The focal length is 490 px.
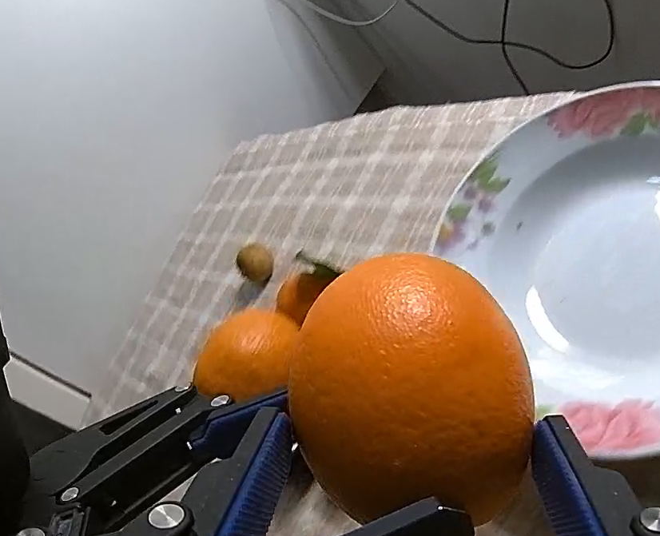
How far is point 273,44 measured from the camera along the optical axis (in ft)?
1.991

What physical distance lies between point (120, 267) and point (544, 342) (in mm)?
457

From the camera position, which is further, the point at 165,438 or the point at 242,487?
the point at 165,438

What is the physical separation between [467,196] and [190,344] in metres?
0.255

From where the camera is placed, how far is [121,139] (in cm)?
49.8

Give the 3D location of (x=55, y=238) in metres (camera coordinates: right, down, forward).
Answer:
(-0.292, -0.034, 0.462)

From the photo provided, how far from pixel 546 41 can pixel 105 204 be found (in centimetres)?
54.2

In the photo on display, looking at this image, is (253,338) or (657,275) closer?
(657,275)

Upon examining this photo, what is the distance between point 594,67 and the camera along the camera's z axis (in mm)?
513

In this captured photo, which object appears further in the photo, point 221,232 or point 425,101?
point 425,101

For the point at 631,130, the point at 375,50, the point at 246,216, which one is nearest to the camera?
the point at 631,130

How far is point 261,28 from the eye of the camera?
592 mm

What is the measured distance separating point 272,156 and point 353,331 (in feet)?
1.298

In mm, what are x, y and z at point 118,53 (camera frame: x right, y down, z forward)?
(-244, -239, 479)

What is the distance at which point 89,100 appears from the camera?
468 millimetres

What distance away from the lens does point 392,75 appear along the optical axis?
0.735m

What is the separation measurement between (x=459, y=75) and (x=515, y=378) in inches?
25.39

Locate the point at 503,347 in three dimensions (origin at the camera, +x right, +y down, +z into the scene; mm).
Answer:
(39, 18, 105)

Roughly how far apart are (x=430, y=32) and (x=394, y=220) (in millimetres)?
431

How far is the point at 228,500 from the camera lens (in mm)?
81

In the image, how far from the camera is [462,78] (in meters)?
0.659

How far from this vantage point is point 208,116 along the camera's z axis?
564 mm

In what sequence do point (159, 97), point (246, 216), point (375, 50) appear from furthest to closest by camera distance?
point (375, 50) > point (159, 97) > point (246, 216)
